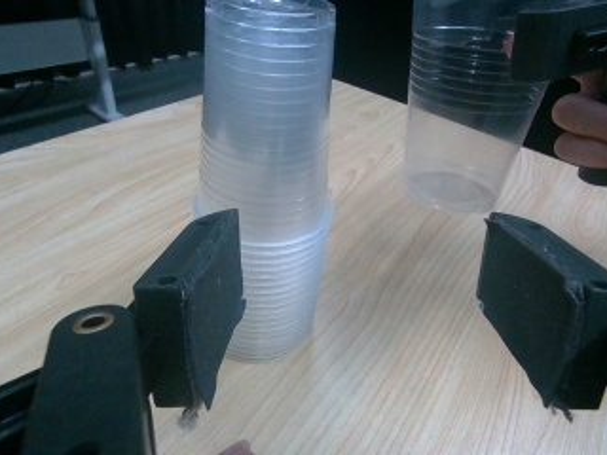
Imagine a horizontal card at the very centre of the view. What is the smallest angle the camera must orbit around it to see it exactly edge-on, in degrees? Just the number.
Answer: 38
